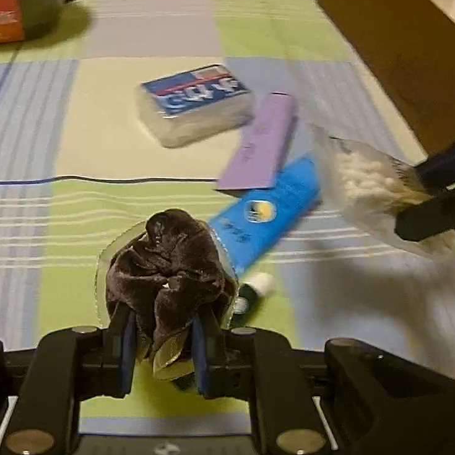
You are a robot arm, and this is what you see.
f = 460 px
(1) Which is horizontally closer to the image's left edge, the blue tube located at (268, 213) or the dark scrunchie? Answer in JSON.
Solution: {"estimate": "the dark scrunchie"}
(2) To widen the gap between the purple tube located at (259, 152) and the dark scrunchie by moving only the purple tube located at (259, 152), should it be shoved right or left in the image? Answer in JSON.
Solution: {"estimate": "right"}
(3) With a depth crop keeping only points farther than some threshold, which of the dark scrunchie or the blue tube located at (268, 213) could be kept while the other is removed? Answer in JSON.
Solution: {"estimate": "the blue tube"}
